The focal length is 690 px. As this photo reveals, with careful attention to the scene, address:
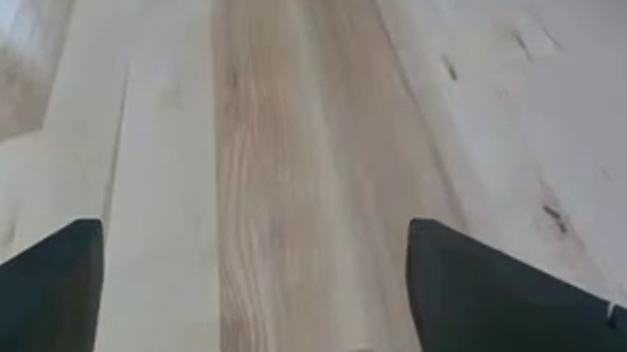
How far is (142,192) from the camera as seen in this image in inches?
10.30

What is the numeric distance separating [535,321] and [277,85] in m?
0.217

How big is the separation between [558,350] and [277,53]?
24.0 cm

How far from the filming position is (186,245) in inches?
9.37

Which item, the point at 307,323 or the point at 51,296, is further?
the point at 307,323

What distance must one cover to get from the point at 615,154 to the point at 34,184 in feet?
0.715

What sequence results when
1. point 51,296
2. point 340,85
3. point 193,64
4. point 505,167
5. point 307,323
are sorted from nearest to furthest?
point 51,296 < point 307,323 < point 505,167 < point 340,85 < point 193,64

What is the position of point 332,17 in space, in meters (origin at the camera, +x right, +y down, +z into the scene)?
(0.008, -0.071, 0.310)

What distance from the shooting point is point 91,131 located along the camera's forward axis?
0.298m

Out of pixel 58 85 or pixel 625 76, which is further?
pixel 58 85

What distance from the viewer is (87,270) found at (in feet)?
0.299

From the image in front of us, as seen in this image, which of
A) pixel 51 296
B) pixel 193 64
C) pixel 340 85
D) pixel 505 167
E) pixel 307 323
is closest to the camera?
pixel 51 296

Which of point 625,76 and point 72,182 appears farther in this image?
point 72,182

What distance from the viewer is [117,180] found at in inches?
10.64

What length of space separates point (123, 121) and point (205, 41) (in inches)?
2.34

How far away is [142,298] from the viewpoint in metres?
0.226

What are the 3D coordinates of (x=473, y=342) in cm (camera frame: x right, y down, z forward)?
(1.9, 2.1, 9.2)

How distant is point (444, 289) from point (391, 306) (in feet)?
0.350

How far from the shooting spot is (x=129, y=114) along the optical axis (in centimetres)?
29.9

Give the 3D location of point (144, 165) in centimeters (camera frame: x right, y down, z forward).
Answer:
(-6.9, -0.4, 27.3)

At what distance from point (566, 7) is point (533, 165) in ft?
0.269

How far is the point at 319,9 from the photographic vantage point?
31.8 cm

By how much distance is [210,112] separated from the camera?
28.5 centimetres
